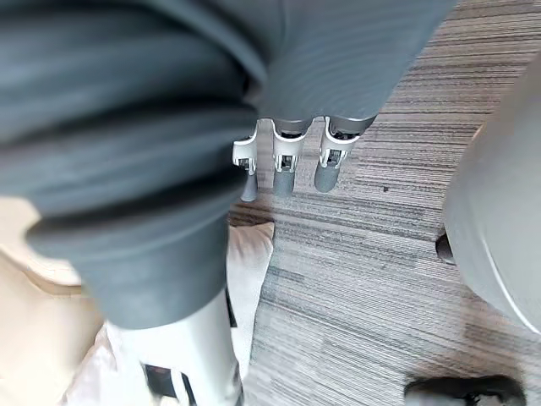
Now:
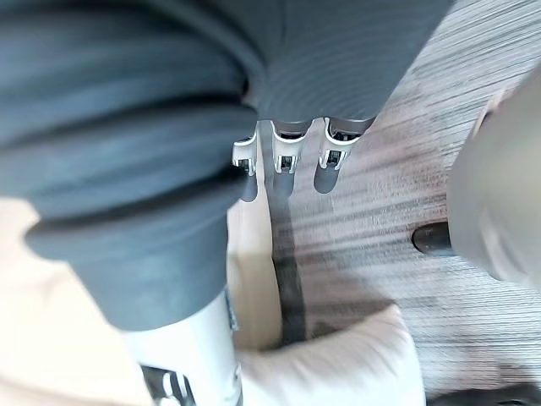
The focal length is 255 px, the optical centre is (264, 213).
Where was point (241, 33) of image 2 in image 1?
on the gripper
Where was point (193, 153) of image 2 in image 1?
on the gripper
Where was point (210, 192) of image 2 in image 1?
on the gripper
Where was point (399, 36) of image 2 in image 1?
on the gripper
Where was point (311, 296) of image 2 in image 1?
hidden
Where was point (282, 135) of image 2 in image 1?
on the gripper
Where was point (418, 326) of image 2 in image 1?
[278, 288]
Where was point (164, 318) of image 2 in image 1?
on the gripper
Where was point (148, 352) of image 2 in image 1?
on the gripper
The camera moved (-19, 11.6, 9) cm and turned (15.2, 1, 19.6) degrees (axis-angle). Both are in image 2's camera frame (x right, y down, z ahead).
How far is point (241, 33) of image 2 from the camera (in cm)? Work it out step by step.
In image 1: it moves with the camera, so can't triangulate
Depth by eye ≈ 5.1 cm
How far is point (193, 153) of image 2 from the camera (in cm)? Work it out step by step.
In image 1: it moves with the camera, so can't triangulate
Depth by eye ≈ 5.5 cm
